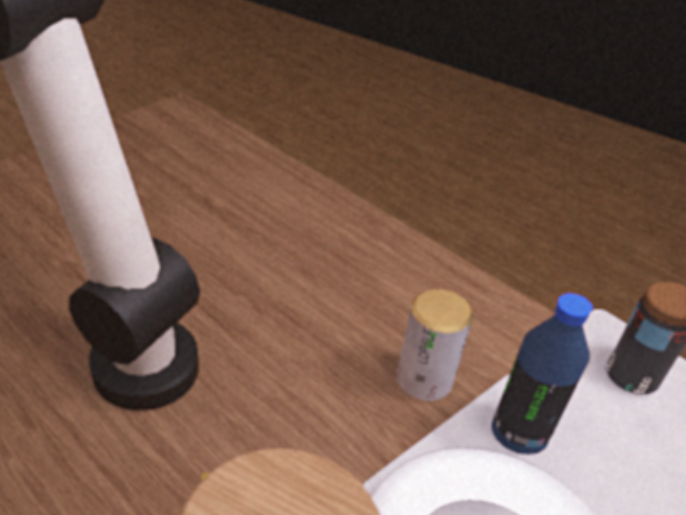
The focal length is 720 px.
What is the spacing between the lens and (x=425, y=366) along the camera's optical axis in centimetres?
80.1

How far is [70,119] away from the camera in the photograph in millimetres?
618

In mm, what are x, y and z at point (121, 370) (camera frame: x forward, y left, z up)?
(787, 252, -128)

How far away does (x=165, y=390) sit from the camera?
0.776 meters

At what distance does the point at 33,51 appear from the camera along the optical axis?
584mm

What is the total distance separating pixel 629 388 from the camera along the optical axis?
87.0cm

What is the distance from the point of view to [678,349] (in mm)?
827

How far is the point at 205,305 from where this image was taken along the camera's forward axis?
930 millimetres

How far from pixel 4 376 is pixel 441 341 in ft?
1.665

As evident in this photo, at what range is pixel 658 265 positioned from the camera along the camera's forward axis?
238.7 cm

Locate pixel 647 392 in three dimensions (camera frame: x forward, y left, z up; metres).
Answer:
(0.870, -0.352, -0.159)

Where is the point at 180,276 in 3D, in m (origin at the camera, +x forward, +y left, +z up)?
(0.754, 0.174, -0.021)

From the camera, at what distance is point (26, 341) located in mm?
852
